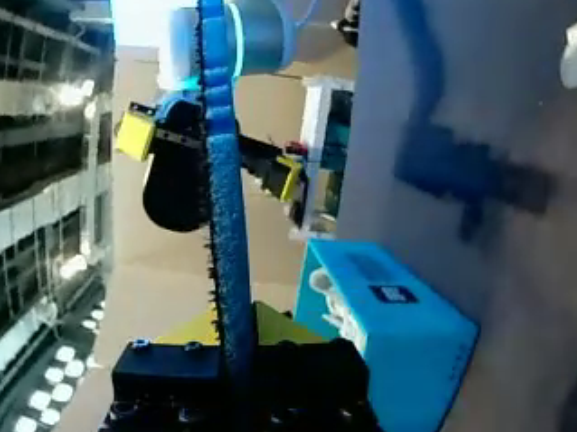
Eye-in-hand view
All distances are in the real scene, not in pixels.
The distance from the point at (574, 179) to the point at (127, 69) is 2.36 meters.
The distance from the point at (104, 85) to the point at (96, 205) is 2.23 meters.
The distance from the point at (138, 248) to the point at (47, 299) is 4.51 meters.
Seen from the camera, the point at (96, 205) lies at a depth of 6.51 meters.
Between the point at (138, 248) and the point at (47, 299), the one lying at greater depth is the point at (47, 299).
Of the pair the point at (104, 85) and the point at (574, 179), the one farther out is the point at (104, 85).
